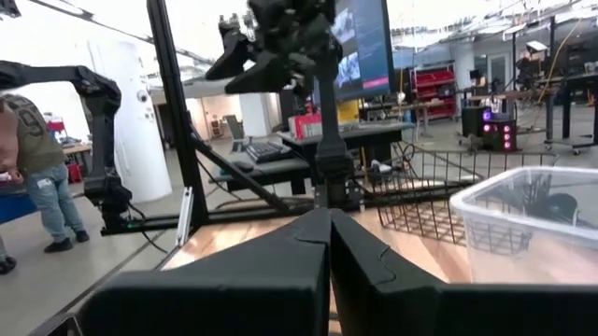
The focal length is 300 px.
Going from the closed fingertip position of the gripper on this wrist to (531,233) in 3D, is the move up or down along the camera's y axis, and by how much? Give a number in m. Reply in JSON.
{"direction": "down", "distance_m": 0.036}

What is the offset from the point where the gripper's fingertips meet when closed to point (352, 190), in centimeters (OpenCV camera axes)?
(12.9, 3.5, 67.7)

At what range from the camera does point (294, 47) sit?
0.433 m

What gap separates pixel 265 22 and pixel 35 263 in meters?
3.733

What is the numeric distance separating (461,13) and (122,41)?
5.254 meters

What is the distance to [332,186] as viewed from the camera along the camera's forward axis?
74.9 centimetres

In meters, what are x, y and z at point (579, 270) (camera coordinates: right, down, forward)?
(0.225, 0.080, 0.242)

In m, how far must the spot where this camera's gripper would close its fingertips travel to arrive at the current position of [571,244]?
0.240

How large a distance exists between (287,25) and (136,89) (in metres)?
4.466

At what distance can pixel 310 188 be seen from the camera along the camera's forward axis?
110.7 cm

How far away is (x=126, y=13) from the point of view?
12.363ft

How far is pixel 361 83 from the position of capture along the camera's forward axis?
1.110 meters

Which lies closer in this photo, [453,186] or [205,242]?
[205,242]

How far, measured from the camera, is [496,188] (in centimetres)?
37.0

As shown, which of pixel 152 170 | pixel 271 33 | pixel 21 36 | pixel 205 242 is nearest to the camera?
pixel 271 33

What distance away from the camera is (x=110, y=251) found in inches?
117.43

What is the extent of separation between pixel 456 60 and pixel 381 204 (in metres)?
5.519

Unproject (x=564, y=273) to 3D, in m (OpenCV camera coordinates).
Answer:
(0.223, 0.087, 0.252)

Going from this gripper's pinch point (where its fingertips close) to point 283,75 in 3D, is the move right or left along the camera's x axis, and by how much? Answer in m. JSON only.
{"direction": "left", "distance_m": 0.032}

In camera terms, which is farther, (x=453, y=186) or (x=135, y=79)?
(x=135, y=79)

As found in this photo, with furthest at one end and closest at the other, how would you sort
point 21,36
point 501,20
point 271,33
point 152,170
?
1. point 501,20
2. point 152,170
3. point 21,36
4. point 271,33

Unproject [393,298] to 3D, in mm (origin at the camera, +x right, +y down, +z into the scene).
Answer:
(16, 22, 52)

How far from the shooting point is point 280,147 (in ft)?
4.381

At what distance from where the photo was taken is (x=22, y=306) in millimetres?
2200

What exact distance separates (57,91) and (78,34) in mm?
1103

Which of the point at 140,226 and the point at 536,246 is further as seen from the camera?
the point at 140,226

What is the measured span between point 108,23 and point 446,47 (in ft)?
16.793
